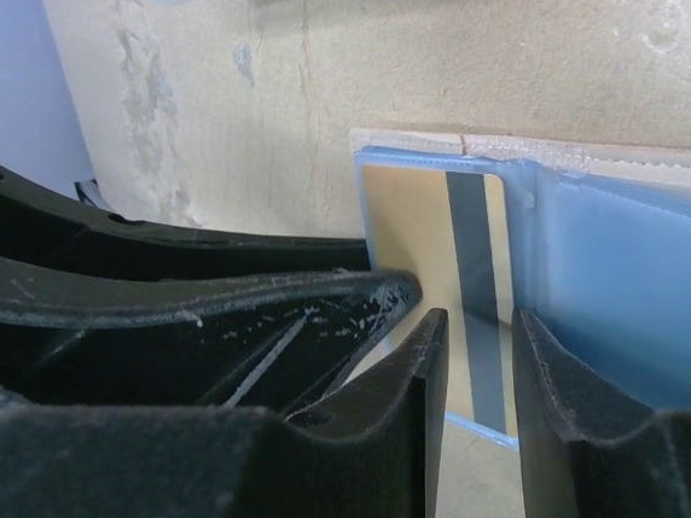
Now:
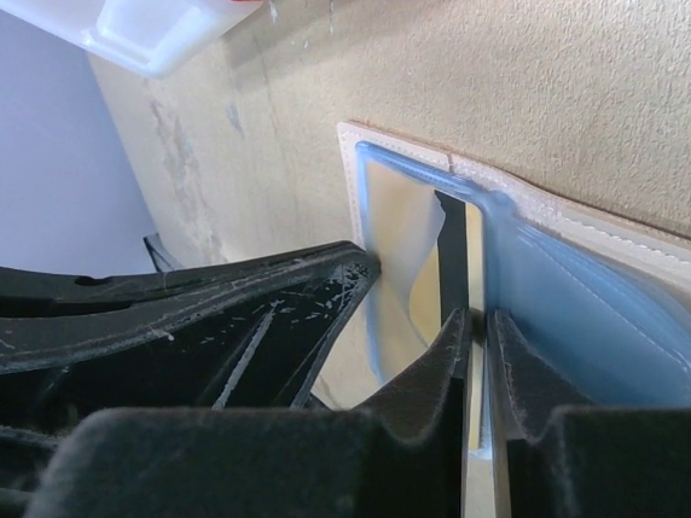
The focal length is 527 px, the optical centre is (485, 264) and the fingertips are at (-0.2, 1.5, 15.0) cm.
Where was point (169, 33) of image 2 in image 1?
out of view
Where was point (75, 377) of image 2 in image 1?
[83, 347]
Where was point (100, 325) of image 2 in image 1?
[128, 293]
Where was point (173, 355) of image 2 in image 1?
[190, 344]
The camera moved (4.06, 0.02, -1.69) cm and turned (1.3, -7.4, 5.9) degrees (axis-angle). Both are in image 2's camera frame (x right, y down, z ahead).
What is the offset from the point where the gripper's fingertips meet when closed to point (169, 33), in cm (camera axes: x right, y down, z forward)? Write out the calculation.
Same point in image 1: out of view, so can't triangulate
Estimated depth ≈ 16.9 cm
Right of the camera ≈ -10.3 cm
Down from the camera ≈ -7.5 cm
Offset = (right, down, depth) − fingertips = (-10.3, -7.5, 16.9) − (-0.2, 1.5, 15.0) = (-10.1, -9.0, 1.9) cm
Between the fingers? no
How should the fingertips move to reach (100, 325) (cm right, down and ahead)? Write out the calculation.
Same point in image 1: (128, 293)
Lens distortion: small
Without the rotation = (128, 293) rotated by (-1.3, 7.4, -5.9) degrees = (224, 333)
Shift in x = 224 − 100 = 124 px
Pixels from centre = 224 − 485 = -261 px
Depth = (focal length × move right − pixels from centre × move ahead) ÷ shift = (527 × 4.06 − (-261) × (-1.69)) ÷ 124 = (2139.62 − 441.09) ÷ 124 = 1698.53 ÷ 124 = 13.7 cm
Right of the camera ≈ -10.2 cm
Down from the camera ≈ 1.6 cm
Offset = (right, down, depth) − fingertips = (-10.2, 1.6, 13.7) − (-0.2, 1.5, 15.0) = (-10.0, 0.1, -1.3) cm
Between the fingers? no
